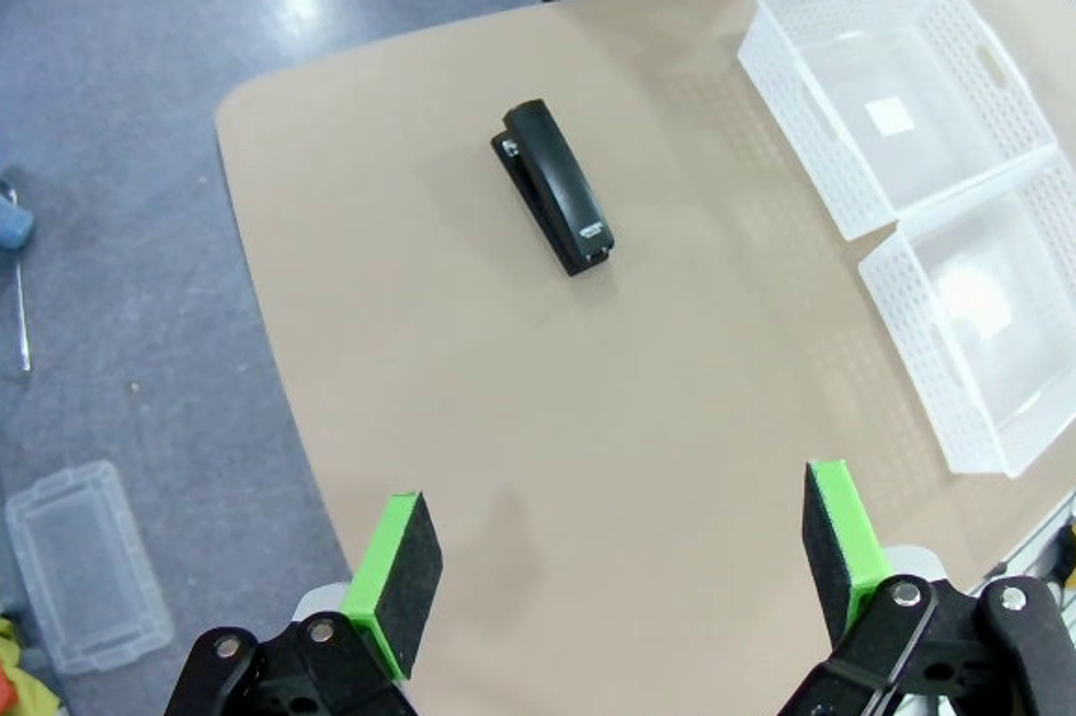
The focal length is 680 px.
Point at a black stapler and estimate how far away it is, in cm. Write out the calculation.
Location: (531, 145)
Endpoints: (510, 109), (595, 264)
Span in pixels = √((595 − 510)² + (264 − 109)²) = 177 px
Actual span ≈ 11.9 cm
Depth = focal length × actual span ÷ span in pixels = 680 × 11.9 ÷ 177 = 45.7 cm
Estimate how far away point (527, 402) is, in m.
0.438
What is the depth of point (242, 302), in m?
1.329
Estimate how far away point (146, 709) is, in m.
1.013
